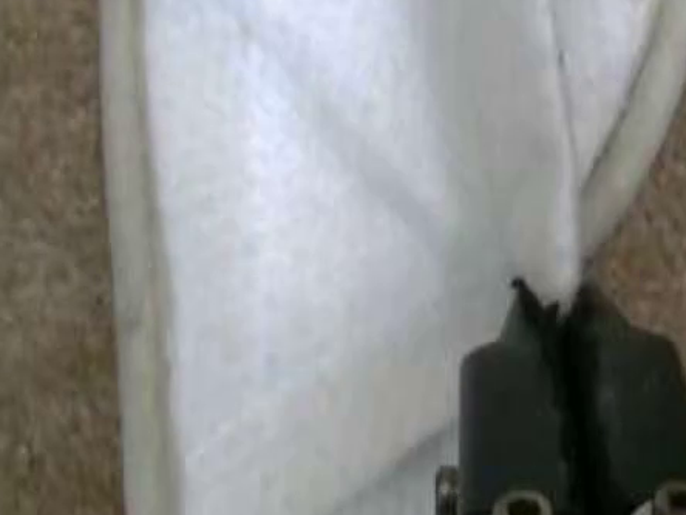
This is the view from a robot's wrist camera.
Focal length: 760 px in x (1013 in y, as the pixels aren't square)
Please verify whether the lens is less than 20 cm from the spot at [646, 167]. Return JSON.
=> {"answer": true}
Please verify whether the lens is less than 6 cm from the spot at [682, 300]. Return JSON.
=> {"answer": false}
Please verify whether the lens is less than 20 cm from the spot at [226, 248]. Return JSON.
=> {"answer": true}
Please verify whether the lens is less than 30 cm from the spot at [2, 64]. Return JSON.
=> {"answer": true}
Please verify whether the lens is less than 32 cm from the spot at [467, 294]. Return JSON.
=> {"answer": true}
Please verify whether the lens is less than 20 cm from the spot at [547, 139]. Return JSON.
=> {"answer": true}
